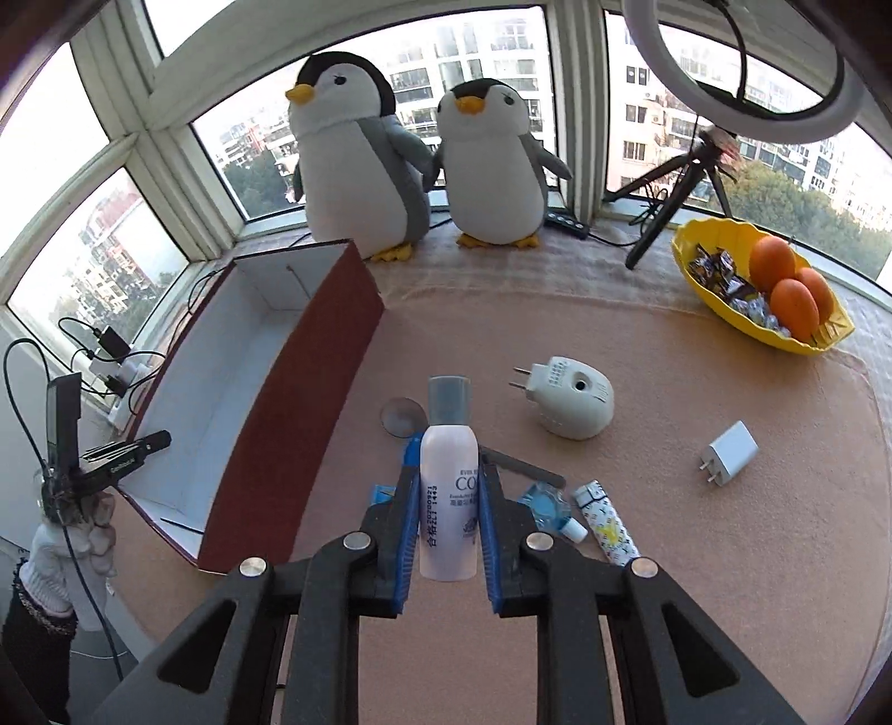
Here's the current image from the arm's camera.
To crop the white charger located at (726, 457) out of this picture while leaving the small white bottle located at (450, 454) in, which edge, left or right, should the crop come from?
right
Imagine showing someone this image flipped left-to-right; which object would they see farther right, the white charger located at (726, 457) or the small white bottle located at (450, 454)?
the small white bottle
